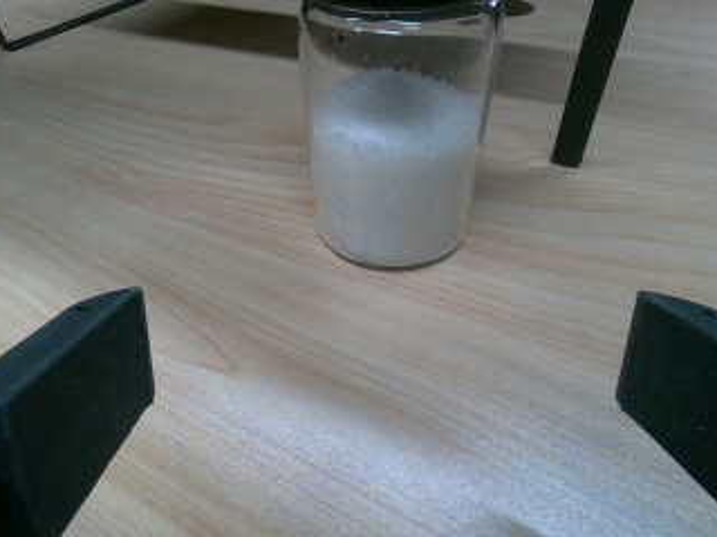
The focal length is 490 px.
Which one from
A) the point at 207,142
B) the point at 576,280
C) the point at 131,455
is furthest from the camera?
the point at 207,142

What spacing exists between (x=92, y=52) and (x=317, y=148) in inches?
10.14

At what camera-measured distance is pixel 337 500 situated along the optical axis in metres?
0.123

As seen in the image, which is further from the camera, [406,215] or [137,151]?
[137,151]

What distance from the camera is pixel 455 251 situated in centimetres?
18.9

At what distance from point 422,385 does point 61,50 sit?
34.9 centimetres

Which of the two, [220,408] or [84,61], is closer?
[220,408]

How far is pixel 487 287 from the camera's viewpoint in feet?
0.578

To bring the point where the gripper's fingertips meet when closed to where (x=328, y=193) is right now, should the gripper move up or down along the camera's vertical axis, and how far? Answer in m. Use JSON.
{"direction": "up", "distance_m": 0.033}

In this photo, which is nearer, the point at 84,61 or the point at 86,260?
the point at 86,260

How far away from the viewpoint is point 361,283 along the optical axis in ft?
0.582

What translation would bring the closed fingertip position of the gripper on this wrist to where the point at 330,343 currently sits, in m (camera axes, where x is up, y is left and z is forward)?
(-0.018, 0.014, 0.045)

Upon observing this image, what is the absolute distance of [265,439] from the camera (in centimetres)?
13.4

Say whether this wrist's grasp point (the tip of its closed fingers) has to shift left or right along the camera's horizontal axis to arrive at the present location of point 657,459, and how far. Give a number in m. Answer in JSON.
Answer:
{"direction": "right", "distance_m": 0.075}

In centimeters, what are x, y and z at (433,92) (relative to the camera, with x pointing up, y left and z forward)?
(5.3, -2.2, 14.8)

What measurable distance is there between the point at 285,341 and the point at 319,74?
86mm

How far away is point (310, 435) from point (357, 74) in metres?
0.106

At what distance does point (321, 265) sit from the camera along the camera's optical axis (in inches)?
7.22

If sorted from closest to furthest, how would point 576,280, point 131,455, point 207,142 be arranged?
point 131,455
point 576,280
point 207,142

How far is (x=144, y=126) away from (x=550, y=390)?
9.17 inches

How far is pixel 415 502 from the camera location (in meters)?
0.123

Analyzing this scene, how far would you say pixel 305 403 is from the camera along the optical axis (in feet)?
0.468

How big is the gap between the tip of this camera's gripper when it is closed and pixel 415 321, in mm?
55

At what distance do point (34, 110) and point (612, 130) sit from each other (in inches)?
12.48

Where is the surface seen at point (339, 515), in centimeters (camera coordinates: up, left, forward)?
(-6.2, 0.5, 12.1)

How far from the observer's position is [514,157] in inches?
9.30

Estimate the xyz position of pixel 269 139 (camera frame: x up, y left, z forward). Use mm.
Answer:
(66, 45, 247)
